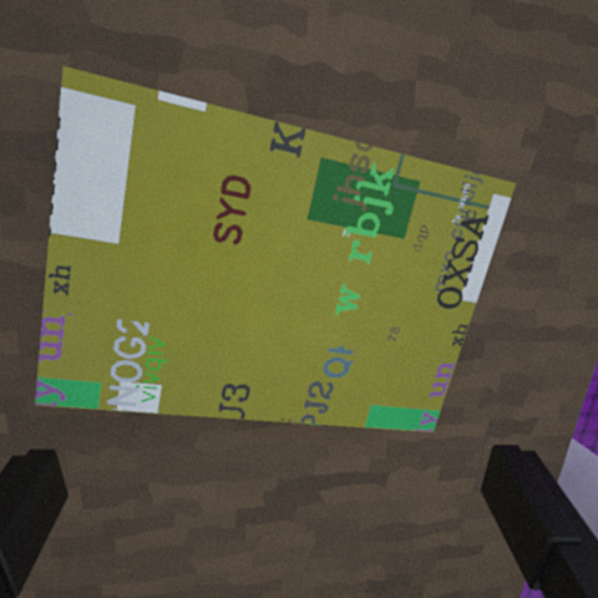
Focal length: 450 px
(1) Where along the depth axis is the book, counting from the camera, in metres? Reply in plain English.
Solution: The estimated depth of the book from the camera is 0.200 m.
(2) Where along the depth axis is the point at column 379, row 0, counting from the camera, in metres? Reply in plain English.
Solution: The estimated depth of the point at column 379, row 0 from the camera is 0.206 m.
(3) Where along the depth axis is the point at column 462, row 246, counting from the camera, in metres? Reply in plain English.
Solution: The estimated depth of the point at column 462, row 246 from the camera is 0.221 m.
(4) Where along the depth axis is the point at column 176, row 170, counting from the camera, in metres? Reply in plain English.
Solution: The estimated depth of the point at column 176, row 170 from the camera is 0.181 m.
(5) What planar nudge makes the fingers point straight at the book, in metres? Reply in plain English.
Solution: The horizontal and vertical correction to target the book is 0.009 m left and 0.009 m up.
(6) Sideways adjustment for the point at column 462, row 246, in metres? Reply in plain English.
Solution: The left-right offset of the point at column 462, row 246 with respect to the end effector is 0.093 m right.
